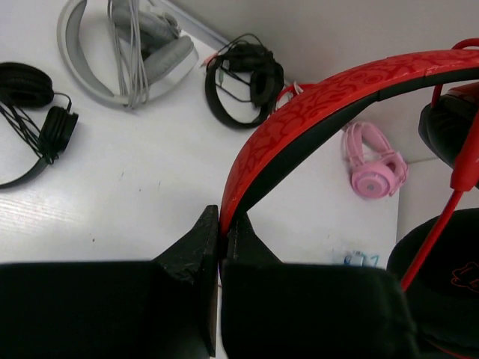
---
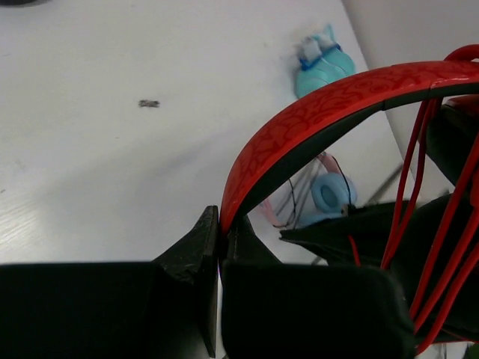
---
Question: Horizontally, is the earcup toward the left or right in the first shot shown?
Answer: left

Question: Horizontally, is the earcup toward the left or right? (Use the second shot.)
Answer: right

